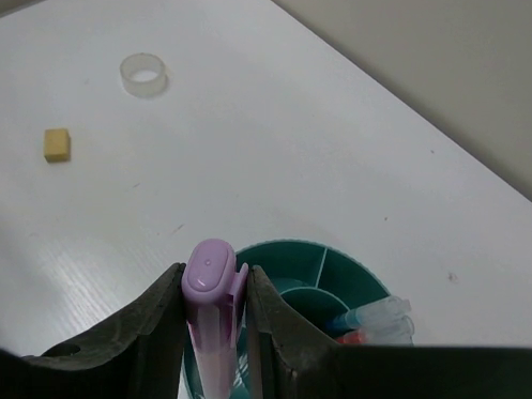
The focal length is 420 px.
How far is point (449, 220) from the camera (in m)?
0.429
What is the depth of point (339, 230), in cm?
41.3
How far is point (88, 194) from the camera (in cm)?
40.8
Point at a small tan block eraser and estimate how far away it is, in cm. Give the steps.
Position in the image: (57, 138)
Endpoints: (57, 128), (57, 162)
Span in the image = 162 − 128 = 34 px
True span ≈ 3.6 cm
Depth = focal length × true span / span in the image = 420 × 3.6 / 34 = 44.5 cm
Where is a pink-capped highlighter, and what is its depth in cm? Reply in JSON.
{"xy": [214, 288], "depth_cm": 12.4}
